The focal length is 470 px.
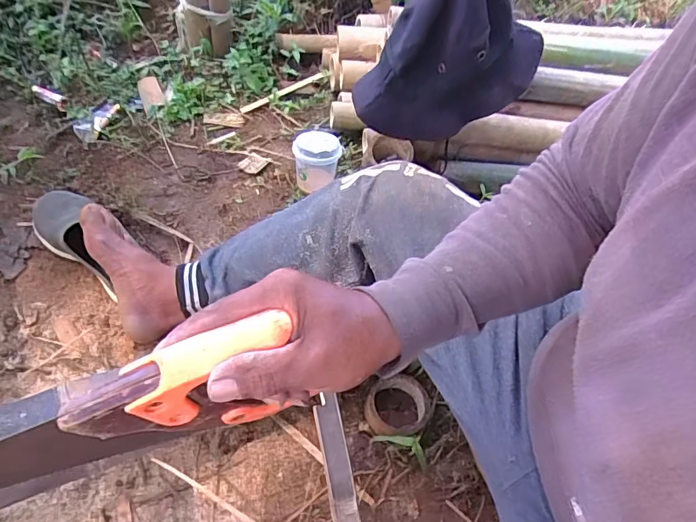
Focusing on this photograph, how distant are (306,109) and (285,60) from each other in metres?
0.150

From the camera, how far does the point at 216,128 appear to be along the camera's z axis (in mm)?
1038

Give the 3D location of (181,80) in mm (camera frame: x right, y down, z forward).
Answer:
(-389, -418, 1087)

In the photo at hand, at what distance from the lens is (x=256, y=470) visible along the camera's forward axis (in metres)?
0.594

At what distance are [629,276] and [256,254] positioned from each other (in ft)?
1.537

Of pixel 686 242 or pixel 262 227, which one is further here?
pixel 262 227

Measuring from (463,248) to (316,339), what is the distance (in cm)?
13.1

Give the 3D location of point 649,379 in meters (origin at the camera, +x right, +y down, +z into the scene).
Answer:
(0.136, 0.054, 0.222)

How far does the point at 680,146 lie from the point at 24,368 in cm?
76.8

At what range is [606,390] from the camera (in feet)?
0.829

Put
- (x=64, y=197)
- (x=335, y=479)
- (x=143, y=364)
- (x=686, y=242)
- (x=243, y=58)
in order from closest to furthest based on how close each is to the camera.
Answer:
1. (x=686, y=242)
2. (x=143, y=364)
3. (x=335, y=479)
4. (x=64, y=197)
5. (x=243, y=58)

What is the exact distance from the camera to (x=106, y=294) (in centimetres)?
73.1

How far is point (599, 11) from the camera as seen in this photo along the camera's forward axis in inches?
54.18

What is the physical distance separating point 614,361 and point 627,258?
0.174 ft

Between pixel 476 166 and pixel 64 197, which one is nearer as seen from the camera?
pixel 64 197

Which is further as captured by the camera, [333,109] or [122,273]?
[333,109]

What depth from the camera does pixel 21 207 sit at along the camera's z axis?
0.817 meters

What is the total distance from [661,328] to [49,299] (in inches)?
31.24

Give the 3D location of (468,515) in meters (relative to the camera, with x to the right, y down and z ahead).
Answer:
(0.146, 0.313, 0.589)

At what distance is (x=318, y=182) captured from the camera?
0.888 metres

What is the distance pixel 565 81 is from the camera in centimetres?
93.6

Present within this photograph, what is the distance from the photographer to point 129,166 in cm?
93.6

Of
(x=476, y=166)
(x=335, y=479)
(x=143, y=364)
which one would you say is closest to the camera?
(x=143, y=364)
